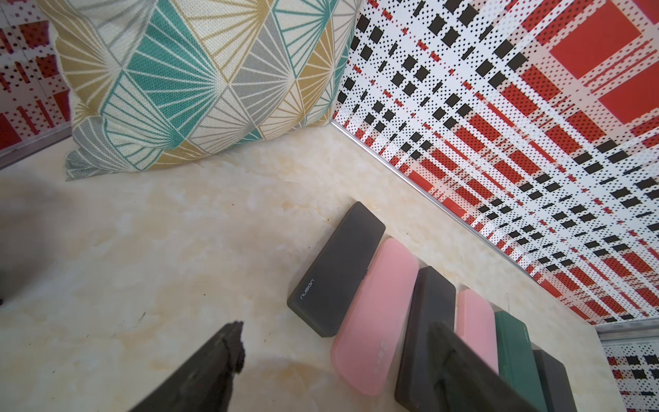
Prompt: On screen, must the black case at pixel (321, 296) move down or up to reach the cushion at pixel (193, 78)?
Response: Up

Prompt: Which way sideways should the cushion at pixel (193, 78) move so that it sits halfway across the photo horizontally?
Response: Right

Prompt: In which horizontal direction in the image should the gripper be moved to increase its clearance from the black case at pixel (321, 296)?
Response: Right

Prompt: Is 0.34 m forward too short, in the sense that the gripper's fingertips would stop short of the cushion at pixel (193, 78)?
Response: No

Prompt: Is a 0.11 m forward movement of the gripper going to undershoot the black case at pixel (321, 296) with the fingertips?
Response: Yes

